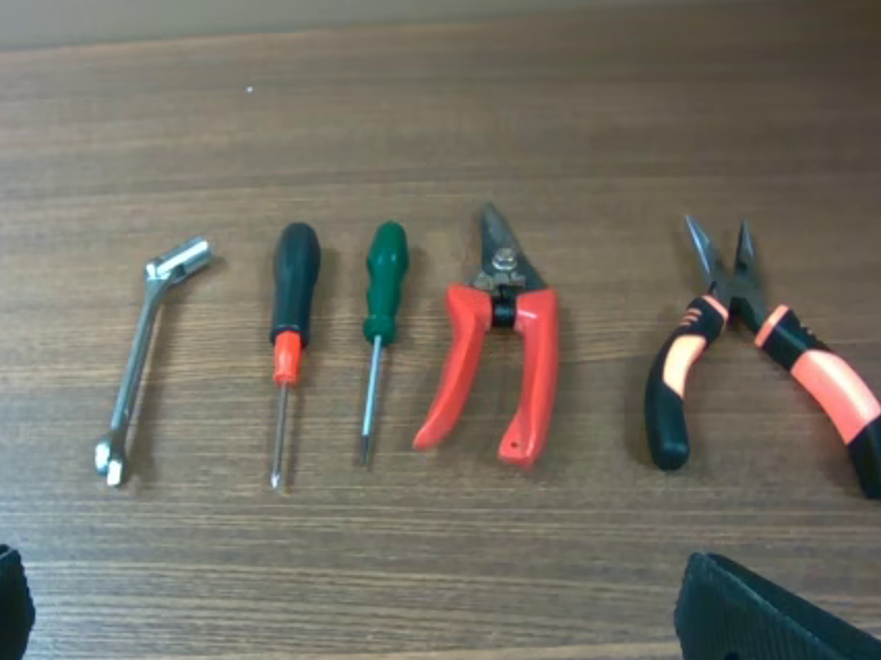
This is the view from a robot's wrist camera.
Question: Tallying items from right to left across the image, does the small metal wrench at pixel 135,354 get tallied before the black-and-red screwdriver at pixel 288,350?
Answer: no

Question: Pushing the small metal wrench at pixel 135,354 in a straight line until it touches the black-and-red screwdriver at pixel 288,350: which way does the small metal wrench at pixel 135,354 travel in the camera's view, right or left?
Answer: right

